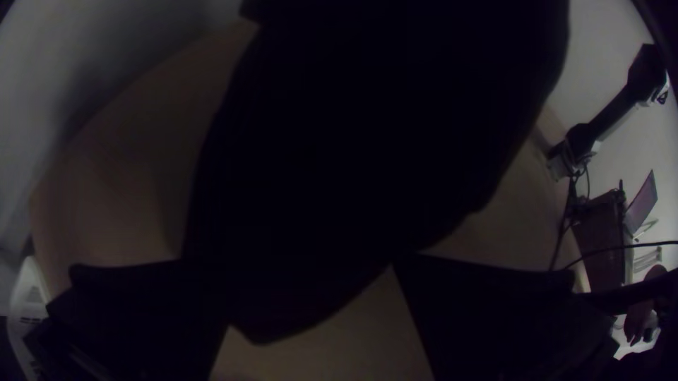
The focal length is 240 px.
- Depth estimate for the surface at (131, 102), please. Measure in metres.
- 0.293 m.
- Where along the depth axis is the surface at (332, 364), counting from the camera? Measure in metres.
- 0.222 m.
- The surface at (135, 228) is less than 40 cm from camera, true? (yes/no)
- Yes.
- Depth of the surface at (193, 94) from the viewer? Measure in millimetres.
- 309 mm.
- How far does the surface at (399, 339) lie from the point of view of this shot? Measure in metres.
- 0.239 m.
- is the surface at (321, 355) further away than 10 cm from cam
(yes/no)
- Yes.
